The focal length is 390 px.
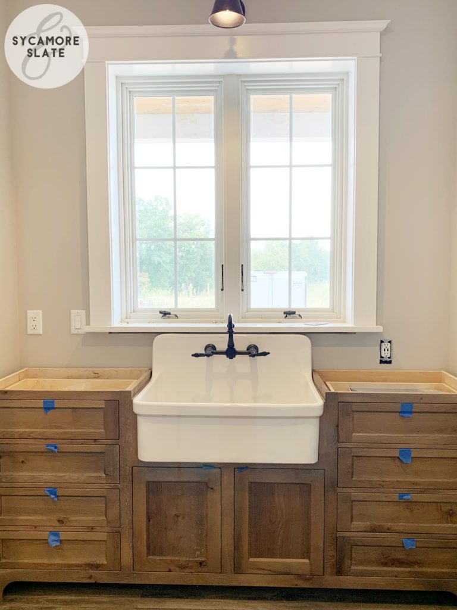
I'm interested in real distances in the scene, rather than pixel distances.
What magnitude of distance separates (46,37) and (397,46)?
1.65 m

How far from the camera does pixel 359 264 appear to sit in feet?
6.12

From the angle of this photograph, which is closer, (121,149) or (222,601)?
(222,601)

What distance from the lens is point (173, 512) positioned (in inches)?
62.8

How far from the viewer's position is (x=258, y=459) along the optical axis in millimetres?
1488

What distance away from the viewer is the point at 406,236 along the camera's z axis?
1.87 metres

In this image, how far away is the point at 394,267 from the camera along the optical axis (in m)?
1.88

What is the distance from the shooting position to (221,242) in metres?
2.06

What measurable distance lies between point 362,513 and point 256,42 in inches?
82.4

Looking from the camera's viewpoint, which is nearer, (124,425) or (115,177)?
(124,425)

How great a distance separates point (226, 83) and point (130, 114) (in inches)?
20.5

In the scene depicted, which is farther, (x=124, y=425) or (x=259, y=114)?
(x=259, y=114)

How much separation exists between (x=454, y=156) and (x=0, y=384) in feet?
7.65

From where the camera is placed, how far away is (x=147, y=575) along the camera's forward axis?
63.3 inches

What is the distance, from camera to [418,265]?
6.16 ft

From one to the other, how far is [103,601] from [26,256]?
62.1 inches

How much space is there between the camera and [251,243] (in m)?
2.06

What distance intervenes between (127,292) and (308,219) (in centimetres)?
103

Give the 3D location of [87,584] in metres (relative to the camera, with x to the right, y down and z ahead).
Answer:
(-0.62, 1.22, 1.71)

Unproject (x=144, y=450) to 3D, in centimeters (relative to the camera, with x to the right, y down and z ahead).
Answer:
(-32, 56, 151)

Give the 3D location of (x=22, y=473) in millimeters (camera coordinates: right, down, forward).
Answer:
(-852, 696, 1617)
